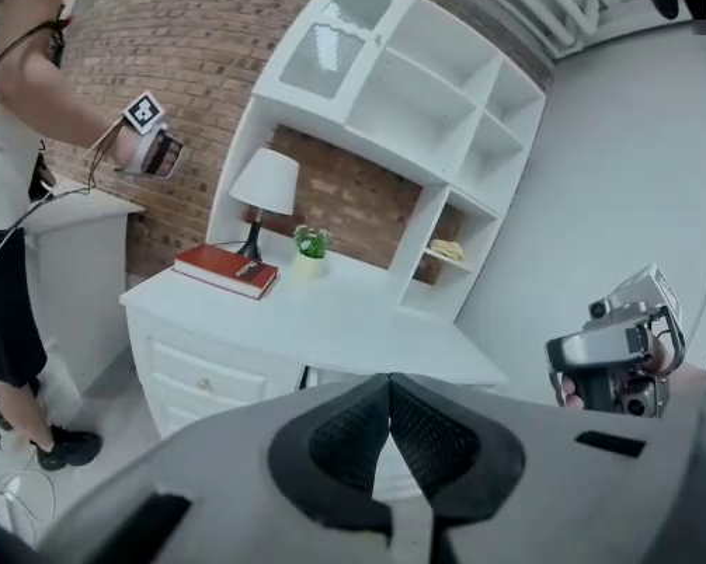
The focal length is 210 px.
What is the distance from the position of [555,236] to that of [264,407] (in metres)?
1.208

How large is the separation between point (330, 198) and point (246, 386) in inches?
30.87

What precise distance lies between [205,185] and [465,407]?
1.152 meters

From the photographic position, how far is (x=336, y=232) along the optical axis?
3.194ft

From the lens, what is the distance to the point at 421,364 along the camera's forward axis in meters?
0.510

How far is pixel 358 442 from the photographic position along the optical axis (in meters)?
0.080

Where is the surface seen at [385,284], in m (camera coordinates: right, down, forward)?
(0.147, 0.010, 0.961)

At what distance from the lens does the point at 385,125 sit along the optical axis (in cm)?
75.4

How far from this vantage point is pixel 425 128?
2.506 feet

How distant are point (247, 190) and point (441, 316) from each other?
875mm

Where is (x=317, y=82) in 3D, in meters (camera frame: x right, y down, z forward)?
(-0.129, -0.598, 0.496)

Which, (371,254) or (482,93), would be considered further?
(371,254)

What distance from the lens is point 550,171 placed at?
2.507 feet

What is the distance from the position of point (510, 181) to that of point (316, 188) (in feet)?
2.754

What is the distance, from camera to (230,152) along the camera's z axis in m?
0.544

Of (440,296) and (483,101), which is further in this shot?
(440,296)

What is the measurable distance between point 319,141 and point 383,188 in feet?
1.172

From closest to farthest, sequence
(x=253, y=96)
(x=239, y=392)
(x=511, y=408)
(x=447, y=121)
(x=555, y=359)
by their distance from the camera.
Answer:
(x=511, y=408), (x=555, y=359), (x=239, y=392), (x=253, y=96), (x=447, y=121)

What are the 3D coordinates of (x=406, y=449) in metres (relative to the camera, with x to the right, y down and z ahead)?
(0.024, 0.084, 0.088)

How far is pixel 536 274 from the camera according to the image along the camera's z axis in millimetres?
794

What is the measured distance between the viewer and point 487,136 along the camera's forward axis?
683mm

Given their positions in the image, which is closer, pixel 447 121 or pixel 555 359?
pixel 555 359

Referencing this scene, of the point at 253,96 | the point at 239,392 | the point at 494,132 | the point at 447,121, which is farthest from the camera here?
the point at 447,121
